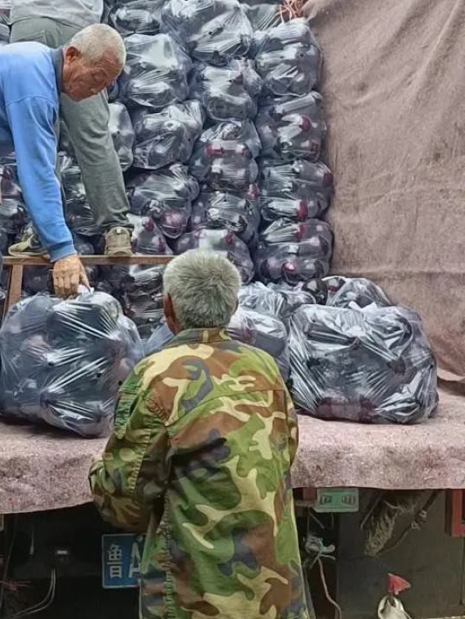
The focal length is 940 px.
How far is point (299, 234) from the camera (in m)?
4.44
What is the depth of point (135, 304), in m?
4.30
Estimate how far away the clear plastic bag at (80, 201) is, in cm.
434.8
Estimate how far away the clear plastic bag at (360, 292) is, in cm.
333.4
